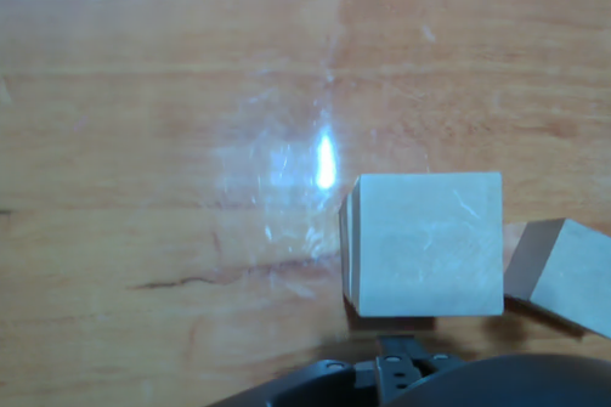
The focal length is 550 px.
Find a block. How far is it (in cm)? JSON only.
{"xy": [420, 219], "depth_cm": 22.4}
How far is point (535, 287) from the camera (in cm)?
33.7
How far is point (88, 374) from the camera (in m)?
0.402
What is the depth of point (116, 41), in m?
0.412
